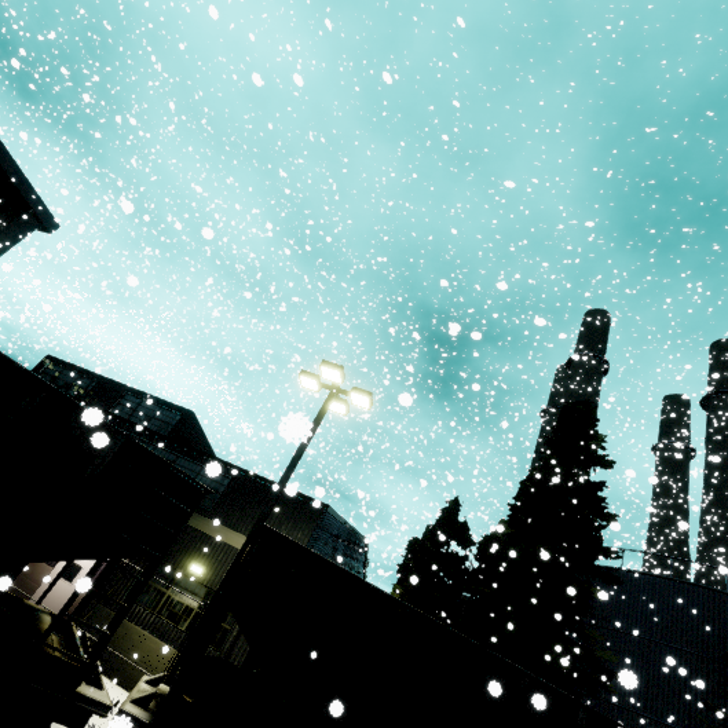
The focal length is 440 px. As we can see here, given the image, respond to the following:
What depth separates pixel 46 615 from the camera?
267 inches

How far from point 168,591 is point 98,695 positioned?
410 inches

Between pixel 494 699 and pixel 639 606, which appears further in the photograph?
pixel 639 606

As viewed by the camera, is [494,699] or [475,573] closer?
[494,699]

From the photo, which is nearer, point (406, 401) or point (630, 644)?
point (406, 401)

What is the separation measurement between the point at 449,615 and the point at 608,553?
9542mm

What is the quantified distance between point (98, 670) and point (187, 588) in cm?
997

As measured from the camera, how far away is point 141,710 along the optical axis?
5.65 meters

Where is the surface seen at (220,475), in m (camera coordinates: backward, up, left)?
(-17.18, -4.50, 5.76)

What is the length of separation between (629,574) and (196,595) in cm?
2104

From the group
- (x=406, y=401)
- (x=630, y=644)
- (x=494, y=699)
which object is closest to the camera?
(x=406, y=401)

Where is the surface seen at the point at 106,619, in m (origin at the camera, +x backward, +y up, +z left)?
(-13.89, -8.60, 8.64)

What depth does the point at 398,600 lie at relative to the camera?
6995 millimetres

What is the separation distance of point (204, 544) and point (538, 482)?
15892 millimetres

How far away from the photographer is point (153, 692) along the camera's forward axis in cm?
586

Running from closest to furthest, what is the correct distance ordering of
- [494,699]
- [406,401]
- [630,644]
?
[406,401] < [494,699] < [630,644]

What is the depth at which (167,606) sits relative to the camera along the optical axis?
14.2m

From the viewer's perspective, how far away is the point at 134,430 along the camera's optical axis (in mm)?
18542

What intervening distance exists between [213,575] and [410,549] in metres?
18.5

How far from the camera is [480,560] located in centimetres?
2229

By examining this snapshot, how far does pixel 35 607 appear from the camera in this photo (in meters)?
6.94

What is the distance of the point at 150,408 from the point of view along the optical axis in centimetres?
2308

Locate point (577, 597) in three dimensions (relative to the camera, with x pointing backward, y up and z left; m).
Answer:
(-20.07, -10.81, -9.78)
